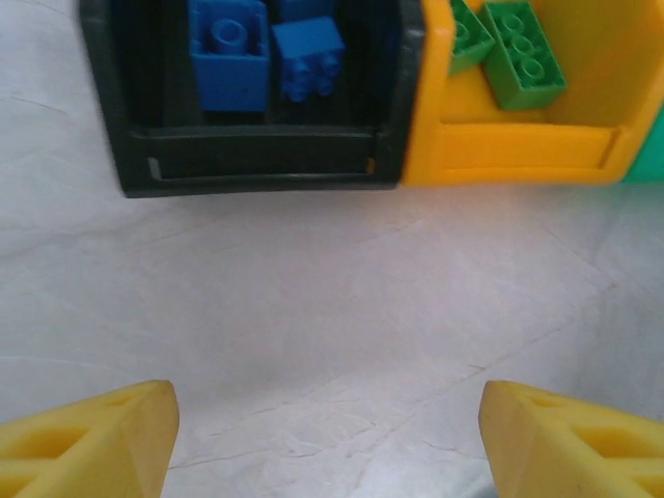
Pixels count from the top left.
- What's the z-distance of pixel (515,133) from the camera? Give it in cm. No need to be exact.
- 19 cm
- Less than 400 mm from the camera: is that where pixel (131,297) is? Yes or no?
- yes
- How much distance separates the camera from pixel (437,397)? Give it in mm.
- 190 mm
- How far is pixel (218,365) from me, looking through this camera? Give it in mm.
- 178 mm
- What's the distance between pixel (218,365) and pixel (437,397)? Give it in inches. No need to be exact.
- 4 in
